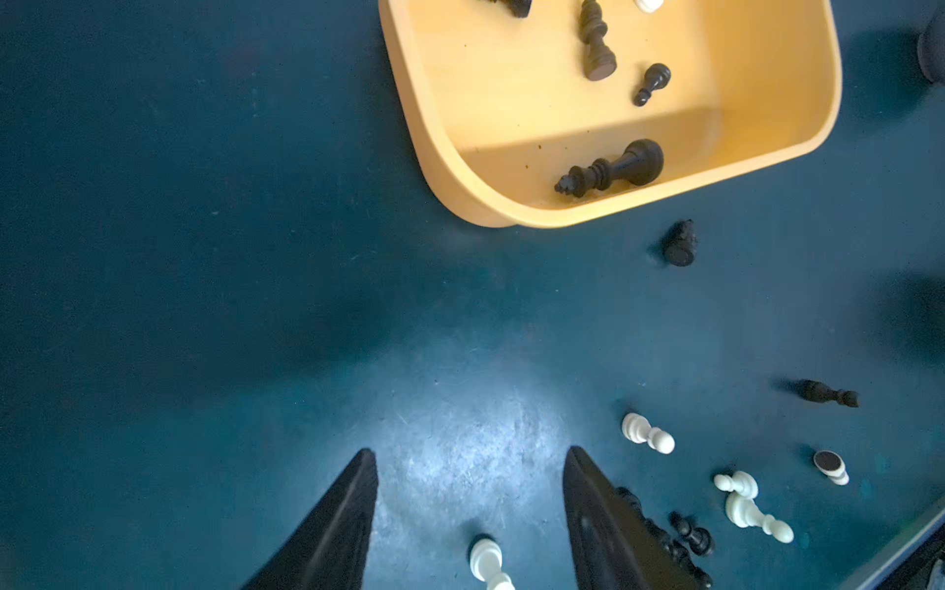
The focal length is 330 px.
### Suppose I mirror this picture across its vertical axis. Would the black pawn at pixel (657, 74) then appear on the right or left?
left

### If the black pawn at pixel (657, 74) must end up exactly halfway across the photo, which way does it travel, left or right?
left

